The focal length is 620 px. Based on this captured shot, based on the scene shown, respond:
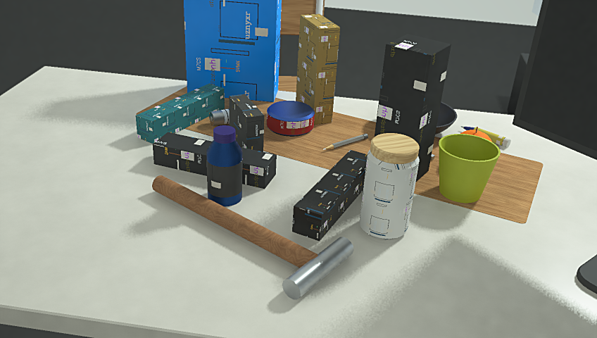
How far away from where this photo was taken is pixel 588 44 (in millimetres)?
750

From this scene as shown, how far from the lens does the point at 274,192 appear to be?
0.91m

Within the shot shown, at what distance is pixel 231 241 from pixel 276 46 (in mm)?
483

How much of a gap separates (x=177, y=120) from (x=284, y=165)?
0.703 feet

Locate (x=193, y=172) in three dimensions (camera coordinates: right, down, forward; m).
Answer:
(-0.161, 0.005, 0.947)

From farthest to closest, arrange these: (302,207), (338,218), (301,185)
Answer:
(301,185), (338,218), (302,207)

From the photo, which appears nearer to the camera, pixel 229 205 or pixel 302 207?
pixel 302 207

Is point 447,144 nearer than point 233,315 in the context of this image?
No

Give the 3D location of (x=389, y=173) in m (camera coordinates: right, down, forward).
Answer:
(0.114, 0.006, 0.767)

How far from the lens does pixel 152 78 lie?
4.194ft

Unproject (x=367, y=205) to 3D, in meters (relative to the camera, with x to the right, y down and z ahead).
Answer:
(0.091, 0.048, 0.807)

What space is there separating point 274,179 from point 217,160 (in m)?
0.13

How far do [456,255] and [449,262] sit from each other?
0.02 m

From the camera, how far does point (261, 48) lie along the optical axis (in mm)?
1150

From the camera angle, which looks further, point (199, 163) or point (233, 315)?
point (199, 163)

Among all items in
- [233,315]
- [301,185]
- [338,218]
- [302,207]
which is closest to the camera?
[233,315]

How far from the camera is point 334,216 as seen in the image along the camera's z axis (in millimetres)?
839

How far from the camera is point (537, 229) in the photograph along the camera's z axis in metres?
0.86

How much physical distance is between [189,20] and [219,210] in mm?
471

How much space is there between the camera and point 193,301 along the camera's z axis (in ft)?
2.29

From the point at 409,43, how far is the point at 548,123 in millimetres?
219

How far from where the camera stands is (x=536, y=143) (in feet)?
3.62

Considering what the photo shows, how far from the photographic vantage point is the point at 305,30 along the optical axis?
108.9cm
